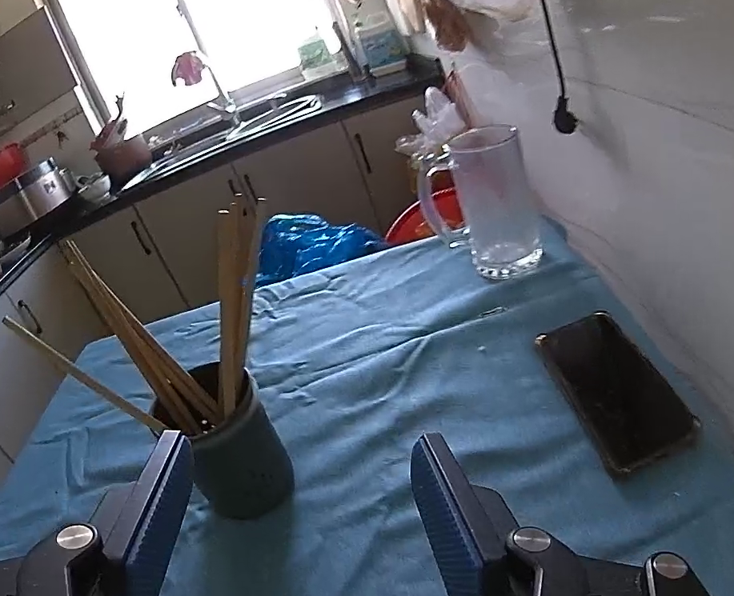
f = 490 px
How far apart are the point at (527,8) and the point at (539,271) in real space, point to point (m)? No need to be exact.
0.4 m

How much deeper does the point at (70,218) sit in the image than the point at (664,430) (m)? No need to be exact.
1.2 m

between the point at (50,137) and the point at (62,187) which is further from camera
the point at (50,137)

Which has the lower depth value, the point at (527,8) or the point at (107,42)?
the point at (527,8)

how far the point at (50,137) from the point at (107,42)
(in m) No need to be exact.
0.5 m

